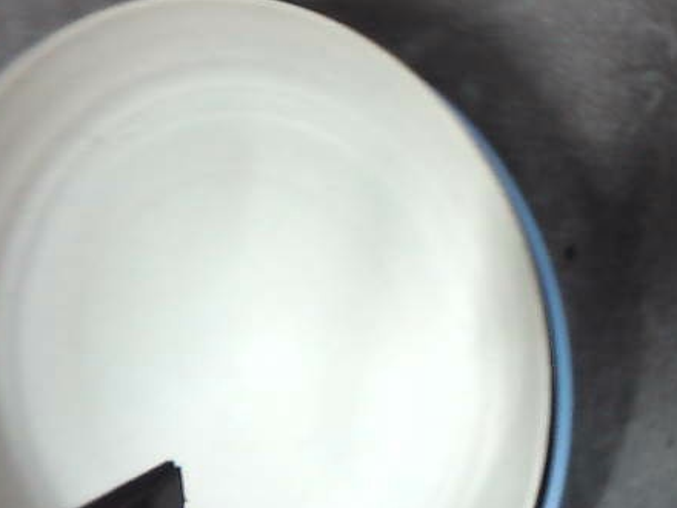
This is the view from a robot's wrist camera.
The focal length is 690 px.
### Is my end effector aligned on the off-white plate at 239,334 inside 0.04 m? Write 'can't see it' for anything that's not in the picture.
no

